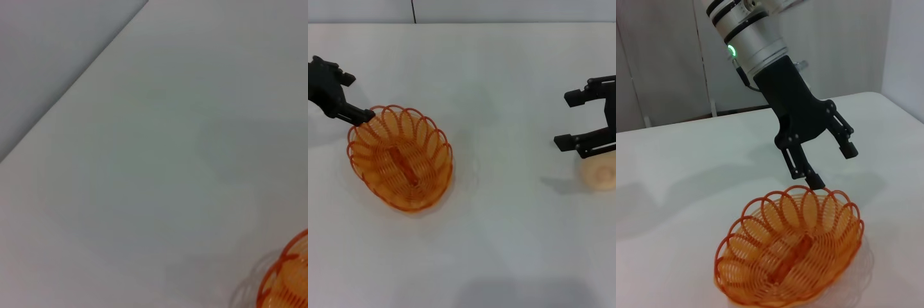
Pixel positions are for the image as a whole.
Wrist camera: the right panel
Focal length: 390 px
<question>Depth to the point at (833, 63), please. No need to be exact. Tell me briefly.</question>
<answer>1.3 m, roughly.</answer>
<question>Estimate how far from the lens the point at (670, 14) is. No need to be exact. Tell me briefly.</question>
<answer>1.7 m, roughly.</answer>
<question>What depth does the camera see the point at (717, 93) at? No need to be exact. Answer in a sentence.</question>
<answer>The point at (717, 93) sits about 2.0 m away.</answer>
